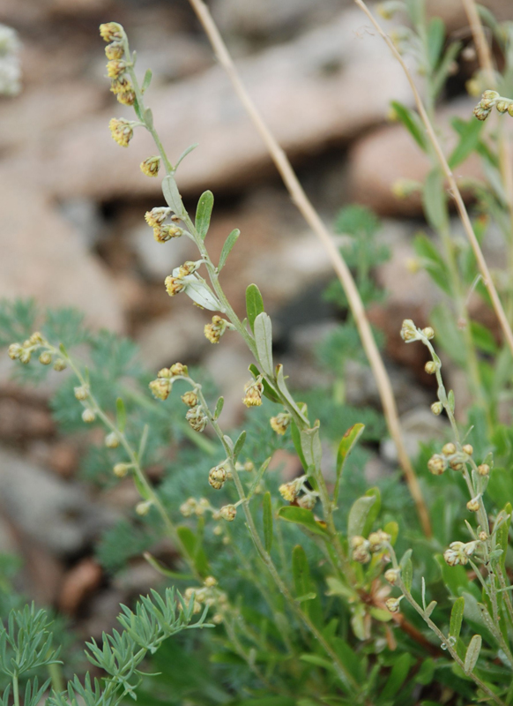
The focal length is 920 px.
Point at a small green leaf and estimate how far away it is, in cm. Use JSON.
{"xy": [345, 452], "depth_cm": 22.5}
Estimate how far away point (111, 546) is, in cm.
33.3
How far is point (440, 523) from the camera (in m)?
0.278
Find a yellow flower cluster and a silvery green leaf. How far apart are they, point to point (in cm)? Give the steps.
Yellow flower cluster: at (117, 63), depth ≈ 18.9 cm
Silvery green leaf: at (263, 342), depth ≈ 19.8 cm
Offset across the image ≈ 6.5 cm
Depth offset = 19.8 − 18.9 = 0.9 cm
Straight-line distance = √(offset across the image² + depth offset²) = √(6.5² + 0.9²) = 6.6 cm
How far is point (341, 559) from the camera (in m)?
0.231
